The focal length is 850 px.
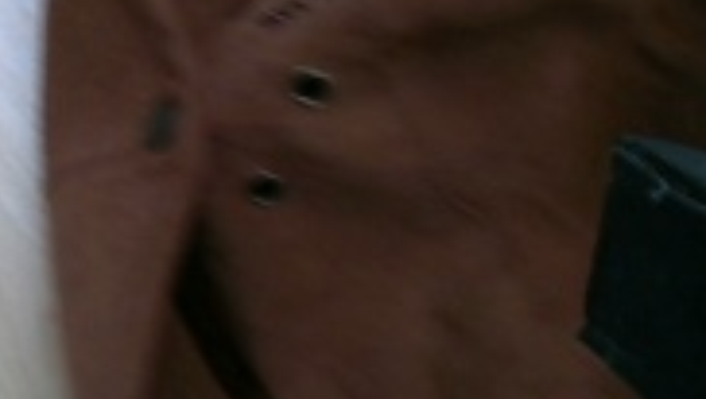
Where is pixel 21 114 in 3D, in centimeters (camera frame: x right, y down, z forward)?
(-9.7, -2.5, 23.5)

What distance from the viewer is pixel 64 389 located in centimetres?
22.4

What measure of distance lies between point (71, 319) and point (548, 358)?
0.376ft

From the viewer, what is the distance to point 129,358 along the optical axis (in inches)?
7.95

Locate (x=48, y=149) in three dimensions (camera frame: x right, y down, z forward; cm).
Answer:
(-8.2, -1.3, 21.8)

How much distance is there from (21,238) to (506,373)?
0.430 ft

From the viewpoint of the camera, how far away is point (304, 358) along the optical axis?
211 mm

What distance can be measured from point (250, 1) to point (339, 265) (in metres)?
0.08

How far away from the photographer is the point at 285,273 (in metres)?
0.21

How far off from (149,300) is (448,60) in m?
0.09

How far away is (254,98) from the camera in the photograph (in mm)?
208

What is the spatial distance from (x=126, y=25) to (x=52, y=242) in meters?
0.06

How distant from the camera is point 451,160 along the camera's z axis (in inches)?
8.50

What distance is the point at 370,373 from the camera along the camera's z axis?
213 millimetres

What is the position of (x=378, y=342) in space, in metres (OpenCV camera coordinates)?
(0.005, 0.034, 0.213)

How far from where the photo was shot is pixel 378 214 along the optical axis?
0.21 meters

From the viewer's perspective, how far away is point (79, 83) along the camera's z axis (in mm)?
219

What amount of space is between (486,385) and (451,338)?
0.01 meters
